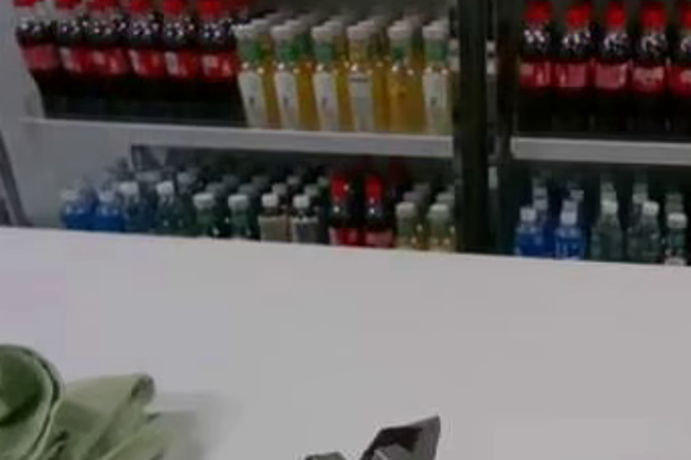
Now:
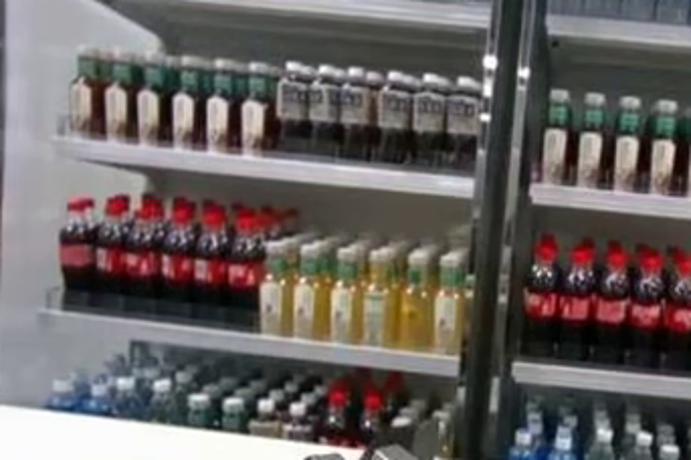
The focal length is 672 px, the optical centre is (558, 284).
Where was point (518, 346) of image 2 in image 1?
[514, 120]
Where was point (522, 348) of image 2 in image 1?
[519, 122]
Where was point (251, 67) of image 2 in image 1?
out of view
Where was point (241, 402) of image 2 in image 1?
[246, 199]
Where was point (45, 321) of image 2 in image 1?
[33, 131]
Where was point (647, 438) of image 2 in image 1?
[654, 208]
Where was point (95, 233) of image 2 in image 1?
[53, 30]
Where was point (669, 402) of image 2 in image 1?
[677, 168]
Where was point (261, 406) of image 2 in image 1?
[266, 201]
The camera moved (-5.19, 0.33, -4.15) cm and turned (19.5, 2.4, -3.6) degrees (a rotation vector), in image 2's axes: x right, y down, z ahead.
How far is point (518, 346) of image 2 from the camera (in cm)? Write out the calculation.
In image 1: (514, 120)
Lens distortion: small
With the camera's turn undone = (514, 120) rotated by (-19.5, -2.4, 3.6) degrees = (490, 349)
Disparity in x = 490 − 518 = -28 px
Pixels from centre = 490 − 558 = -68 px
Depth = (focal length × move right − pixels from centre × move ahead) ÷ disparity = (672 × (-5.19) − (-68) × (-4.15)) ÷ (-28) = (-3487.68 − 282.2) ÷ (-28) = -3769.88 ÷ (-28) = 134.6 cm
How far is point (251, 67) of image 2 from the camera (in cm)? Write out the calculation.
In image 1: out of view, so can't triangulate
Depth ≈ 137.6 cm
